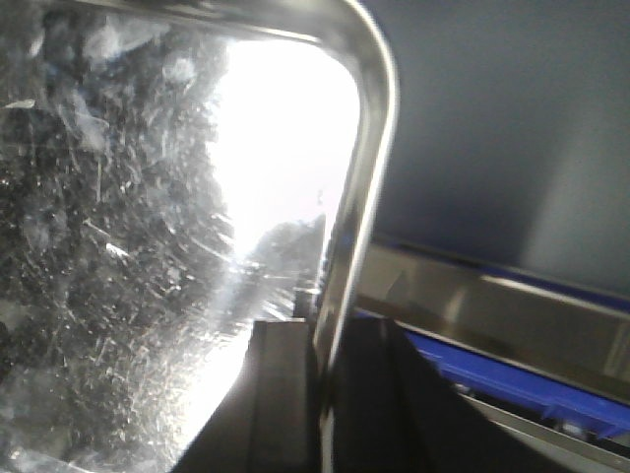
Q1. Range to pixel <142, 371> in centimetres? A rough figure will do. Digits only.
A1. 15

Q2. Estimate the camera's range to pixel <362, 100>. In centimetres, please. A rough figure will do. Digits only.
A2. 13

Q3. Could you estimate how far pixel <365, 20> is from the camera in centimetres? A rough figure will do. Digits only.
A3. 14

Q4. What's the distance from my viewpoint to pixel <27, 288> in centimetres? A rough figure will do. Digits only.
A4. 16

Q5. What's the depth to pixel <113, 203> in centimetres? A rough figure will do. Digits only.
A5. 15

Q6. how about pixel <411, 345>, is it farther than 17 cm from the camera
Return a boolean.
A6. False

